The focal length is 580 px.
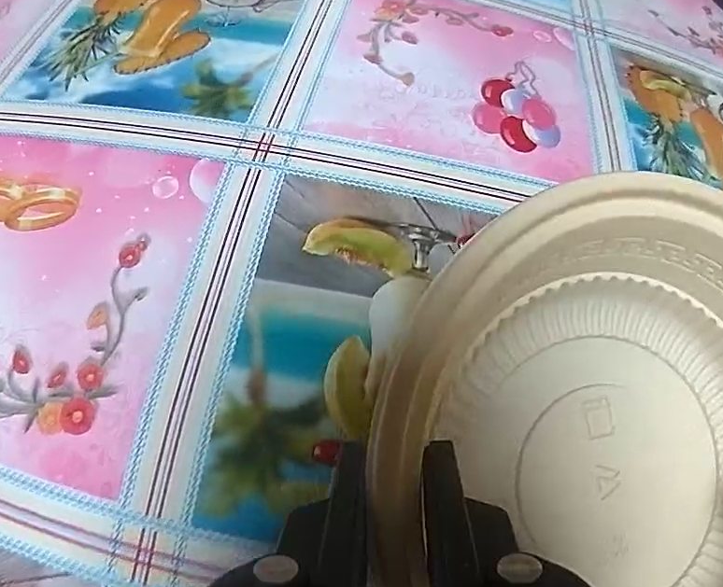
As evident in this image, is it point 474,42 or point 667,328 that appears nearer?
point 667,328

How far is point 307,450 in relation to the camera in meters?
0.161

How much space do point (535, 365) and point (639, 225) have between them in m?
0.046

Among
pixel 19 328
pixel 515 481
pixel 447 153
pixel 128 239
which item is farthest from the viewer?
pixel 447 153

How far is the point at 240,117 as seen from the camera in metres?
0.221

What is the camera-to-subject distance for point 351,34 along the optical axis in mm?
255

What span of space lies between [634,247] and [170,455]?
0.142 m

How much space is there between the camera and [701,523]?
0.140m

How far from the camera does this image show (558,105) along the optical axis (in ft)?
0.808

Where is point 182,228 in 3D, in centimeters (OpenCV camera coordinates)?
(-6.2, -2.3, 19.3)

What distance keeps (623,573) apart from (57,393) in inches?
7.00

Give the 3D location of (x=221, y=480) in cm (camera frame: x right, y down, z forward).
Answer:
(-4.0, 5.3, 15.4)

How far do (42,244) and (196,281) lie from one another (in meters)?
0.063

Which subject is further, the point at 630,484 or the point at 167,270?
the point at 167,270

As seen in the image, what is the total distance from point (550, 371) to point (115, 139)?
18.2 centimetres

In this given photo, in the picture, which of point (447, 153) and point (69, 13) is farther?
point (69, 13)

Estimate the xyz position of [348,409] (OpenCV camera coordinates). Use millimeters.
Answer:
(-4, 34, 169)

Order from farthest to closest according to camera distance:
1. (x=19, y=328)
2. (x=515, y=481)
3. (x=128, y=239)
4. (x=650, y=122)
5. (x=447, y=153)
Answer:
1. (x=650, y=122)
2. (x=447, y=153)
3. (x=128, y=239)
4. (x=19, y=328)
5. (x=515, y=481)

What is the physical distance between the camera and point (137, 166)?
0.205 metres

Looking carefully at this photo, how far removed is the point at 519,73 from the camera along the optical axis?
10.04 inches

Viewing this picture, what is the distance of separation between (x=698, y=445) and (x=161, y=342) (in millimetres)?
167

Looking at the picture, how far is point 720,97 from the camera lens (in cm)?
27.7

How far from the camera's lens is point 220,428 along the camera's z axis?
0.161 m
